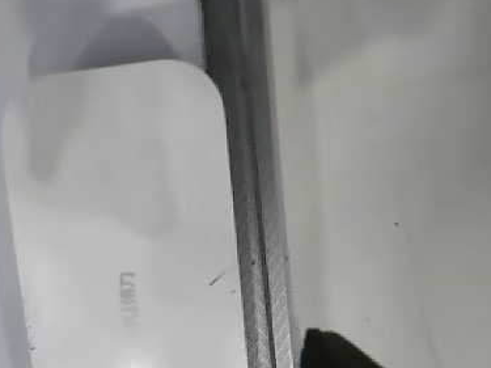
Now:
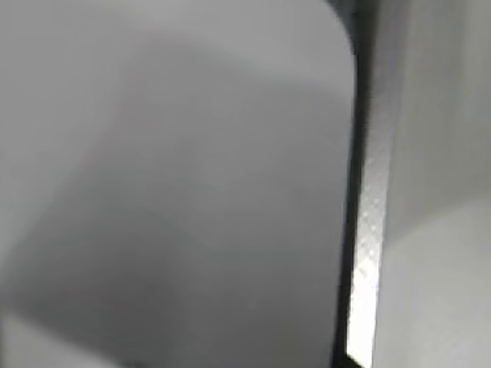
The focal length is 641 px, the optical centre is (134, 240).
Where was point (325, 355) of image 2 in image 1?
[238, 263]
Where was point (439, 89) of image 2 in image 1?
[305, 129]
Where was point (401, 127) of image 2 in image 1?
[287, 153]
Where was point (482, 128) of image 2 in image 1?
[335, 150]
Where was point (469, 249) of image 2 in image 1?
[344, 227]
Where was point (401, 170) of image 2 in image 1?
[292, 180]
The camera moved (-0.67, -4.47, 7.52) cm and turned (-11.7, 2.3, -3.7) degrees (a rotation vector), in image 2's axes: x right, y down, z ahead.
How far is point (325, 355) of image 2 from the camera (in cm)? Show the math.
Same point in image 1: (238, 263)
Lens distortion: small
Corrected for the turn = (238, 263) rotated by (11.7, -2.3, 3.7) degrees = (215, 137)
Disparity in y = 137 - 355 = -218 px
Pixels from centre = 137 - 240 = -103 px
Depth = (focal length * move down - pixels from centre * move ahead) / disparity = (641 * (-4.47) - (-103) * 7.52) / (-218) = (-2865.27 - (-774.56)) / (-218) = -2090.71 / (-218) = 9.6 cm
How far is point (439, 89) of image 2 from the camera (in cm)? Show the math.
Same point in image 1: (305, 129)
Lens distortion: small
Corrected for the turn = (305, 129) rotated by (11.7, -2.3, 3.7) degrees = (298, 1)
Disparity in x = 298 - 439 = -141 px
Pixels from centre = 298 - 134 = 164 px
Depth = (focal length * move right - pixels from centre * move ahead) / disparity = (641 * (-0.67) - 164 * 7.52) / (-141) = (-429.47 - 1233.28) / (-141) = -1662.75 / (-141) = 11.8 cm
